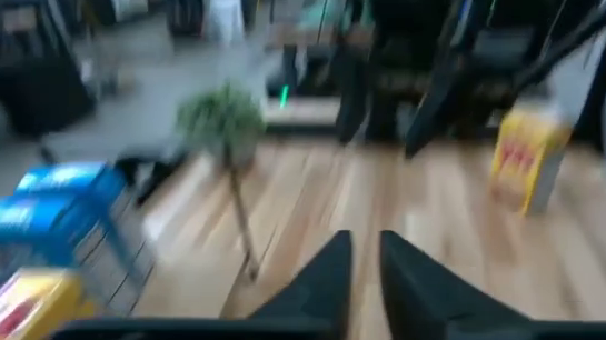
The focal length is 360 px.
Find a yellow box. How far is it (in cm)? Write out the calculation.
Pixel: (535, 131)
Edges: (497, 145), (559, 166)
Size in pixels = √((559 - 497)² + (166 - 145)²) = 65 px
Real size ≈ 8.3 cm
Distance = focal length × real size / size in pixels = 360 × 8.3 / 65 = 46.0 cm
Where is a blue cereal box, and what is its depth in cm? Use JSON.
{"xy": [38, 231], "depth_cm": 26.1}
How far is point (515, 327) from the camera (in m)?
0.040
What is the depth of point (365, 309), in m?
0.387
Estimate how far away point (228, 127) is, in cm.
58.6
